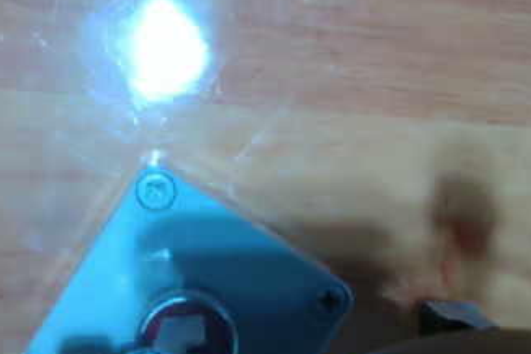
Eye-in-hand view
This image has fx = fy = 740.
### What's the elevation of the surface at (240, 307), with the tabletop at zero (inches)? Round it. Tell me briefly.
Its height is 4 in.

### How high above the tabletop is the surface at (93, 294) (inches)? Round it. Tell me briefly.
Its height is 4 in.

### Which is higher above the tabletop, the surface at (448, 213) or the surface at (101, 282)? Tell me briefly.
The surface at (101, 282) is higher.

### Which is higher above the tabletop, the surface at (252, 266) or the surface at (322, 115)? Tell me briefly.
It's the surface at (252, 266).

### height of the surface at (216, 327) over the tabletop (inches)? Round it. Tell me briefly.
It's 4 in up.

